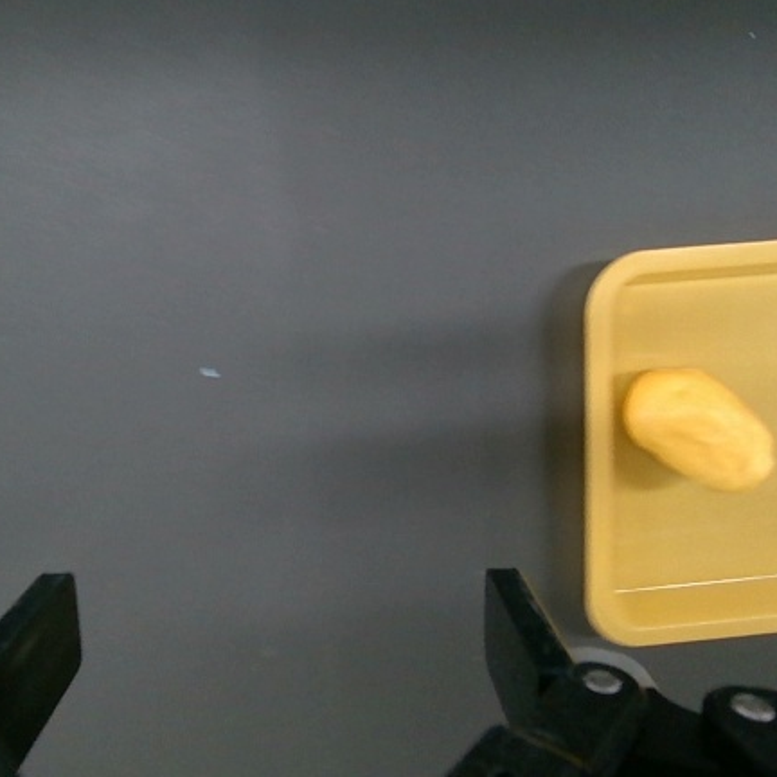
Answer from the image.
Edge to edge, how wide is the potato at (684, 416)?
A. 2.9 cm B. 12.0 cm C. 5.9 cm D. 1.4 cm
C
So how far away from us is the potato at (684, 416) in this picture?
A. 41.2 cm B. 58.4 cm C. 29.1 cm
A
